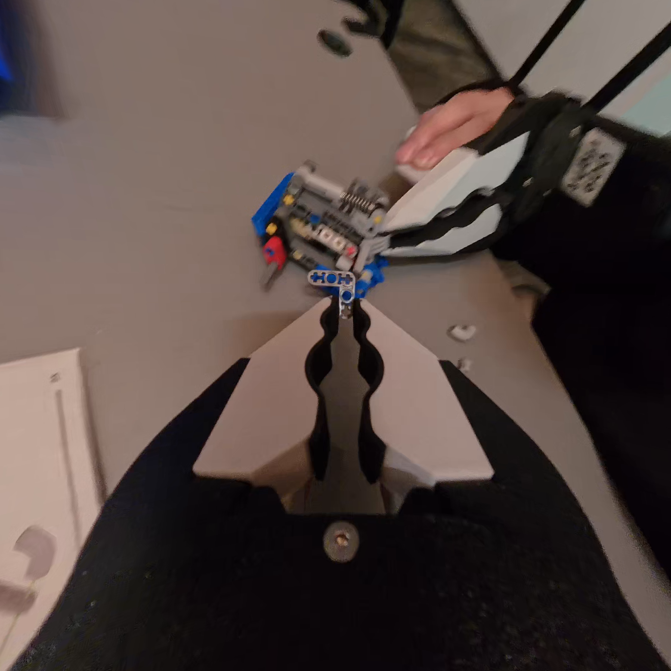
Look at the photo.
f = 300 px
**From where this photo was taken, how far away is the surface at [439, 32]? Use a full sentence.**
The distance between the lens and the surface at [439, 32] is 2.256m.

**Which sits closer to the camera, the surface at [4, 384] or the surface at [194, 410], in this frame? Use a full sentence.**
The surface at [4, 384] and the surface at [194, 410] differ in depth, and the closer of them is the surface at [194, 410].

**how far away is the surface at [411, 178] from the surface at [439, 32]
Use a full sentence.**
The straight-line distance between the surface at [439, 32] and the surface at [411, 178] is 3.111m.

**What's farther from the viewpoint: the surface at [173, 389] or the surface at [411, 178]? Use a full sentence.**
For the surface at [173, 389] versus the surface at [411, 178], the deeper object is the surface at [411, 178].

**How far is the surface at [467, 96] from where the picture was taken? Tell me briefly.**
The surface at [467, 96] appears at a camera distance of 0.187m.

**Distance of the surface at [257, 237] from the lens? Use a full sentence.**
In this image, the depth of the surface at [257, 237] is roughly 0.186m.

